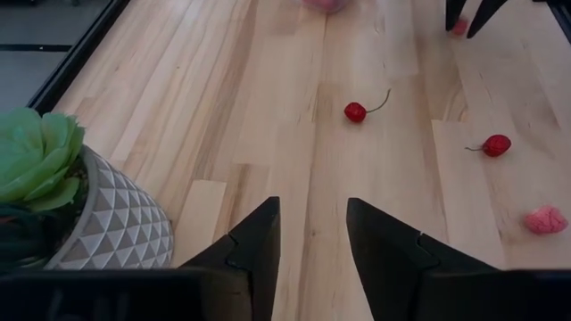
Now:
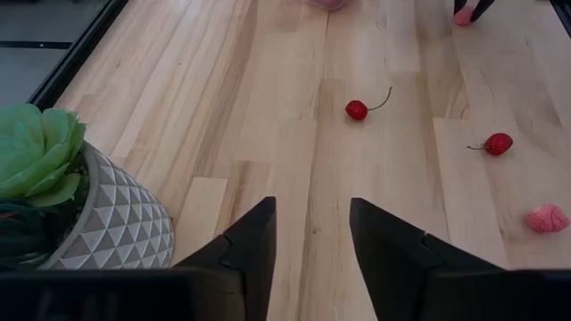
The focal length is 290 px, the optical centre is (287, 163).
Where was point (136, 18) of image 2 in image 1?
[136, 21]
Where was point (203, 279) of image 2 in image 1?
on the gripper
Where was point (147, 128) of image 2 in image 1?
[146, 131]
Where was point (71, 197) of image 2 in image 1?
[70, 201]
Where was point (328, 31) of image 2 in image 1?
[326, 34]
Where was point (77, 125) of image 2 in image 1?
[76, 129]
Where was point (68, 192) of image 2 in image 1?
[67, 195]
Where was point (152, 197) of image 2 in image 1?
[151, 200]
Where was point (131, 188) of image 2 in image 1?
[130, 191]
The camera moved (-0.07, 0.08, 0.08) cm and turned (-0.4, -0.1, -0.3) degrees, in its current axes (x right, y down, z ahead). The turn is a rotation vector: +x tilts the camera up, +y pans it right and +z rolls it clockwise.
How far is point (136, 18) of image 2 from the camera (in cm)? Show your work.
In image 1: (136, 21)
Lens distortion: small
With the camera's turn undone = (136, 21) rotated by (0.4, 0.1, 0.3) degrees = (137, 18)
Parallax in x = 137 - 136 = 1 px, too small to triangulate
Depth by eye ≈ 52.4 cm
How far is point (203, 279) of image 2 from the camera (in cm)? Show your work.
In image 1: it moves with the camera, so can't triangulate
Depth by eye ≈ 3.8 cm
